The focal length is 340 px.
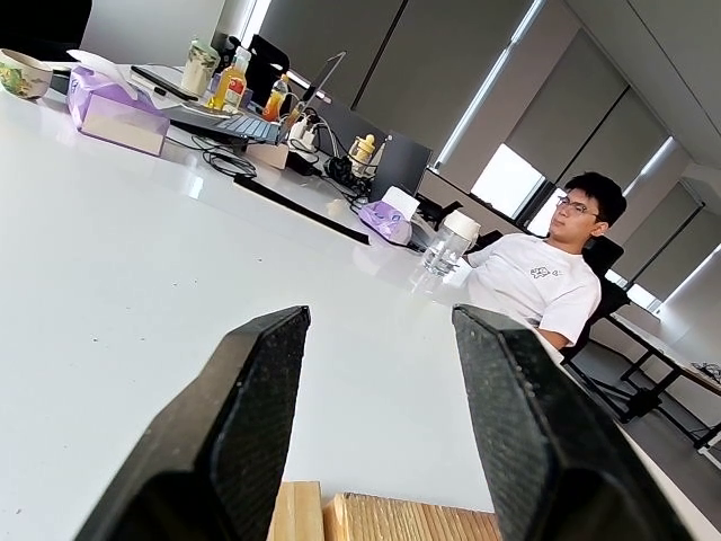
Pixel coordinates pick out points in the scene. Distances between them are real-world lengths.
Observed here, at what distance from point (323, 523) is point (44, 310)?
0.206m

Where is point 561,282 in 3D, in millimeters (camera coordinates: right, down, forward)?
(604, -32, 1095)

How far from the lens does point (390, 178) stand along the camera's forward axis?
0.988 m

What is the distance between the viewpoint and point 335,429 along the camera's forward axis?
25.0cm

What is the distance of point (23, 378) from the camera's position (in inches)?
6.62

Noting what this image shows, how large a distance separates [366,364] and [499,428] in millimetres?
279

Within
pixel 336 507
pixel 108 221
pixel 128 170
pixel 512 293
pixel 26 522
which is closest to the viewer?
pixel 26 522

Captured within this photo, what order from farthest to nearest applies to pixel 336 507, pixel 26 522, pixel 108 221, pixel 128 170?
pixel 128 170
pixel 108 221
pixel 336 507
pixel 26 522

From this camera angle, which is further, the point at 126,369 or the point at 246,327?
the point at 126,369

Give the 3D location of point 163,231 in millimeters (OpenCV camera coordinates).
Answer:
(-211, -62, 346)

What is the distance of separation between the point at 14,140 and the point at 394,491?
0.482 metres

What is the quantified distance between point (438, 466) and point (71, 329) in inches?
10.72

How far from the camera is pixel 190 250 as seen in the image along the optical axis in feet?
1.129

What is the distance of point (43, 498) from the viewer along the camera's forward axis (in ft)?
0.445

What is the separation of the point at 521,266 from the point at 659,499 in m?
1.193

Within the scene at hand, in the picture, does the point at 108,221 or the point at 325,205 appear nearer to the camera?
the point at 108,221

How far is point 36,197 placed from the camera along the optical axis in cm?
28.3

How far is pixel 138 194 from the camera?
1.246ft

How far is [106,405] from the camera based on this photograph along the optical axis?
7.10 inches

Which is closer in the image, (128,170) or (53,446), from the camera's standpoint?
(53,446)

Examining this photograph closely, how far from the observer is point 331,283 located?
46.0 cm

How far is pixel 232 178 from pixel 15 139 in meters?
0.295

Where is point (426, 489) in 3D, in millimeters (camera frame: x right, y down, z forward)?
(39, 144, 250)
